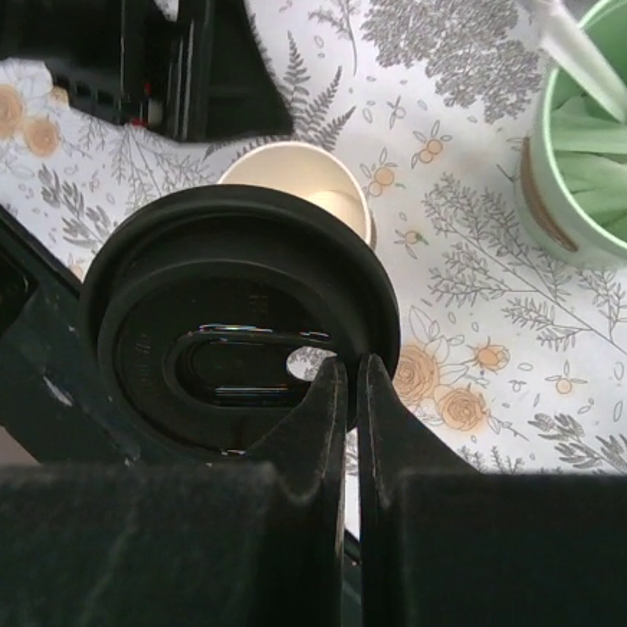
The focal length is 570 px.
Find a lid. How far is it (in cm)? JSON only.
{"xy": [223, 279], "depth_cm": 13.7}
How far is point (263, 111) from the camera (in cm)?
28.3
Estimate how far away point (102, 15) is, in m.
0.218
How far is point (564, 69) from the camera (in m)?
0.198
